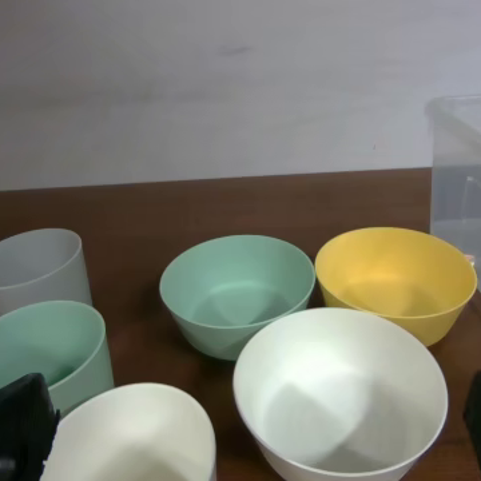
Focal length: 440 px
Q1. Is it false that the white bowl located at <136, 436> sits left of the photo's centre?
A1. no

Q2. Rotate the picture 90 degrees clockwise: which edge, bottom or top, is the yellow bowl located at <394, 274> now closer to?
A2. bottom

